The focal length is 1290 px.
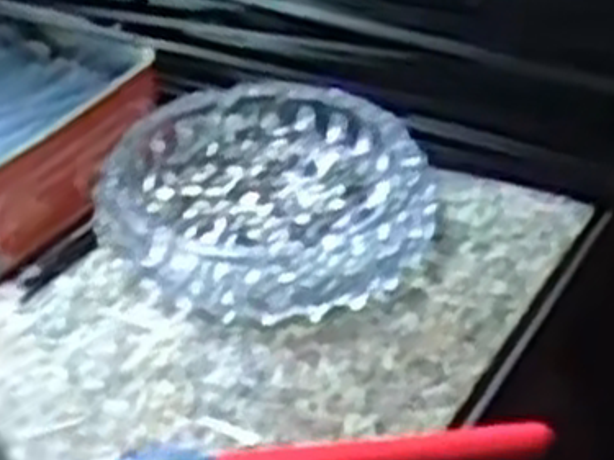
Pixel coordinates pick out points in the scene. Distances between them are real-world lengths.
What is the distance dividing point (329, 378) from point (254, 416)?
0.03 m

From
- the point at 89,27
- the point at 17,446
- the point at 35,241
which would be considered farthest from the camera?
the point at 89,27

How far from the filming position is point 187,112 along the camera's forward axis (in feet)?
1.76

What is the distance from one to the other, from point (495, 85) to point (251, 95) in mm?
100

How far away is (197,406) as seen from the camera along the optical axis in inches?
17.12

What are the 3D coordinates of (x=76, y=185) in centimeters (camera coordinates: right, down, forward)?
(-9.1, -1.8, 50.7)

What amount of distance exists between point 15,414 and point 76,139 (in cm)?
11.9

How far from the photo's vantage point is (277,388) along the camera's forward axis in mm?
441

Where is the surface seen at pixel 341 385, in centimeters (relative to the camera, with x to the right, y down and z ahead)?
(1.2, 5.3, 44.3)

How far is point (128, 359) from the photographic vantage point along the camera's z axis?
1.486 feet

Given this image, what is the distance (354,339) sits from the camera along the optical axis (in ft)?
1.51

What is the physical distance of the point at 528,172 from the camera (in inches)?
20.92

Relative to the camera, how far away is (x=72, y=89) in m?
0.55

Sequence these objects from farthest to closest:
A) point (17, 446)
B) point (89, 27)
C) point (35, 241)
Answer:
point (89, 27) > point (35, 241) > point (17, 446)

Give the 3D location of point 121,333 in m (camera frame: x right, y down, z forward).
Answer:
(-0.067, 0.038, 0.465)

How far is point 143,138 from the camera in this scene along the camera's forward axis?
0.52 m

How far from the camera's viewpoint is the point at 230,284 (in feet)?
1.48

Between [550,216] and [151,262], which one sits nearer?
[151,262]

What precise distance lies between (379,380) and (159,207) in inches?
4.53

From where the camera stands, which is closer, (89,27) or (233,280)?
(233,280)

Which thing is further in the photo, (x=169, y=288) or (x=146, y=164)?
(x=146, y=164)

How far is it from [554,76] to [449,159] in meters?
0.05

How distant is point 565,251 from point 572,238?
0.01 metres
